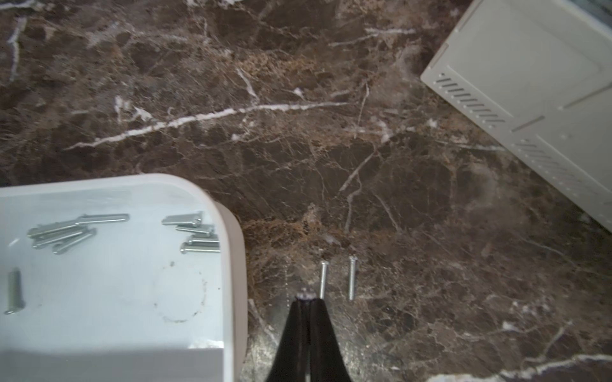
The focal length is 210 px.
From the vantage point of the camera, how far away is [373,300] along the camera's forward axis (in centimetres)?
17.7

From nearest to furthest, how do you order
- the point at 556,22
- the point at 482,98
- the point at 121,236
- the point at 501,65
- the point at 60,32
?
the point at 556,22 < the point at 501,65 < the point at 482,98 < the point at 121,236 < the point at 60,32

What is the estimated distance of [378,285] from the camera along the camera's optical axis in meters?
0.178

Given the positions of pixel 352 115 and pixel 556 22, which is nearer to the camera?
pixel 556 22

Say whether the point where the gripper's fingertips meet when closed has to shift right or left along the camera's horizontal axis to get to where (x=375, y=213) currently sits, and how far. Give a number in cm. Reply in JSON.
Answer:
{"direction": "right", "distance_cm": 6.2}

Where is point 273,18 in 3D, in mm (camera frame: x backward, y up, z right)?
(-216, 162, -30)

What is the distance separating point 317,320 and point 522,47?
0.602 ft

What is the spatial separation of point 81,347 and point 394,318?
10.41 inches

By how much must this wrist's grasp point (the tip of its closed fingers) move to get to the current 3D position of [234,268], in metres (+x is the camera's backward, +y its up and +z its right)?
(-0.043, 0.005, -0.045)

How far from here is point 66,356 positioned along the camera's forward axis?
182mm

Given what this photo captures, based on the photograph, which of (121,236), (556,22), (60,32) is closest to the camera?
(556,22)

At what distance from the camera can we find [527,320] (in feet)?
0.554

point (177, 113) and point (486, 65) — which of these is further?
point (177, 113)

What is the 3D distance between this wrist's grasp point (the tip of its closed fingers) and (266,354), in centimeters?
11.4

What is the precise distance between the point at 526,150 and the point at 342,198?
151 millimetres

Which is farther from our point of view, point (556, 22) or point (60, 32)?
point (60, 32)

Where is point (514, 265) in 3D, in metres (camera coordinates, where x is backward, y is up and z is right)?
(-0.174, -0.056, 0.172)

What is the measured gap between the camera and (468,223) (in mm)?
180

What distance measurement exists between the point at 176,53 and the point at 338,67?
16.3cm

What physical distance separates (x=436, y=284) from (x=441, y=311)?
0.019 meters

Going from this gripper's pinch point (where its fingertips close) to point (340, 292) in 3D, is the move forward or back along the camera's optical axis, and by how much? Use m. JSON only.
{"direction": "forward", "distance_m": 0.084}

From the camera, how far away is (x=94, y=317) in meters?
0.185

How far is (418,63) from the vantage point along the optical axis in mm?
200

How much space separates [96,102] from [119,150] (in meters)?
0.056

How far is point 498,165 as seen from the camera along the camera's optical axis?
184 millimetres

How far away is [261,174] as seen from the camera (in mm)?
196

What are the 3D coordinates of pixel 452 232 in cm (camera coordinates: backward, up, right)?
(-18.0, -3.2, 12.5)
